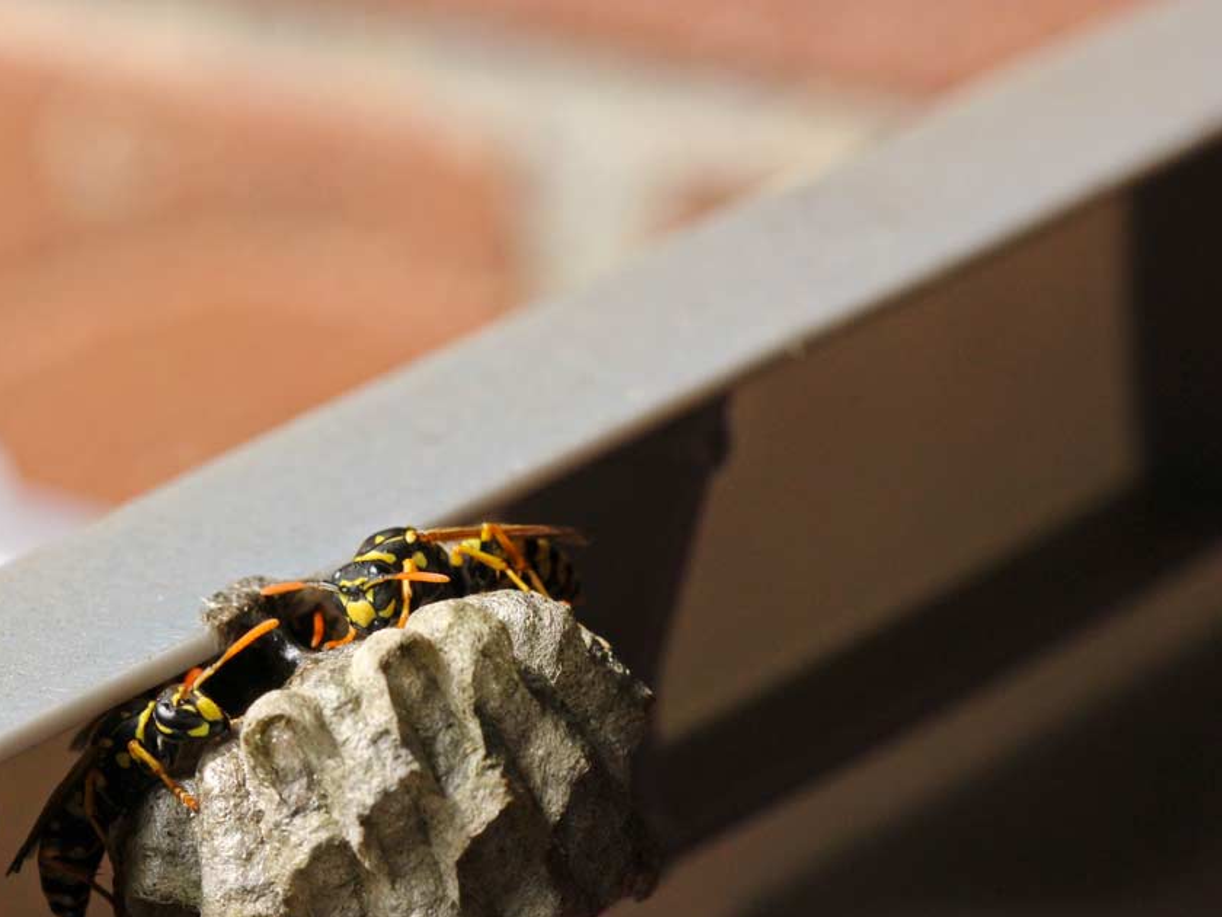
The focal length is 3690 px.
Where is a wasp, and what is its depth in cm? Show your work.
Pixel: (438, 571)
Edges: (264, 593), (582, 540)
Size in pixels = √((582 - 264)² + (593 - 540)²) = 322 px
Physical size ≈ 1.7 cm
Distance = focal length × physical size / size in pixels = 3690 × 1.7 / 322 = 19.5 cm
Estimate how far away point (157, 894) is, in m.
0.190
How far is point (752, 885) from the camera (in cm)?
23.3
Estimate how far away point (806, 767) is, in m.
0.237
